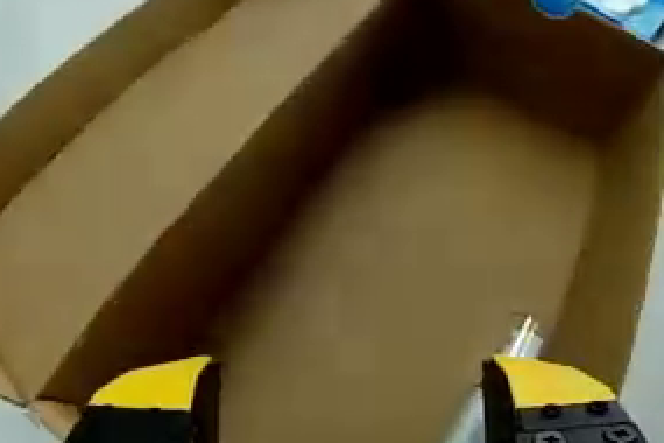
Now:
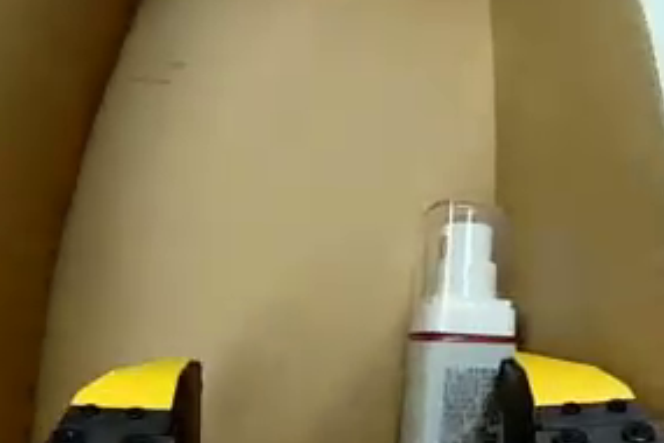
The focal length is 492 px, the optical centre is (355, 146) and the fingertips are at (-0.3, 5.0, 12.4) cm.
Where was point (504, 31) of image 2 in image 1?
[595, 222]
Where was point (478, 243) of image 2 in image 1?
[532, 347]
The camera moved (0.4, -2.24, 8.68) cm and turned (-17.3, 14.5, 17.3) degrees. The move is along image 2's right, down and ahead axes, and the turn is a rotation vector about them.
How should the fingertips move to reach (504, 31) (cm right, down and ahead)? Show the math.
Same point in image 1: (595, 222)
Lens distortion: too large to triangulate
Estimated depth: about 18.7 cm
Right of the camera: about 6.0 cm
Down from the camera: about -4.6 cm
Offset = (right, down, depth) - fingertips = (6.0, -4.6, 18.7) - (-0.3, 5.0, 12.4) = (6.3, -9.6, 6.3) cm
Between the fingers? no
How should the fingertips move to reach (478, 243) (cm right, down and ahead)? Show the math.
Same point in image 1: (532, 347)
Lens distortion: too large to triangulate
Estimated depth: about 14.2 cm
Right of the camera: about 3.7 cm
Down from the camera: about 2.9 cm
Offset = (right, down, depth) - fingertips = (3.7, 2.9, 14.2) - (-0.3, 5.0, 12.4) = (4.0, -2.1, 1.8) cm
Between the fingers? no
